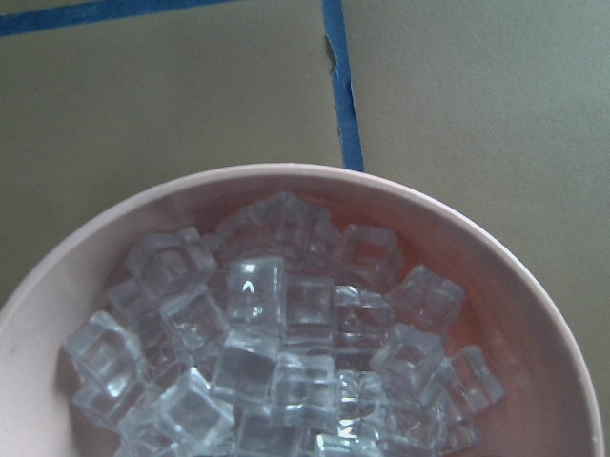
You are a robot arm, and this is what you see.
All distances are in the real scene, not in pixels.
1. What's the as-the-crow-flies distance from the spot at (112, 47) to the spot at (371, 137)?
13.8 centimetres
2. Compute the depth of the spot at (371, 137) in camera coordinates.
22.6 centimetres
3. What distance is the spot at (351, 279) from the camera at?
18.2 centimetres
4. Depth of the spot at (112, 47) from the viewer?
22.2 centimetres
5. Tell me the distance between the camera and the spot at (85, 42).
22.1 centimetres
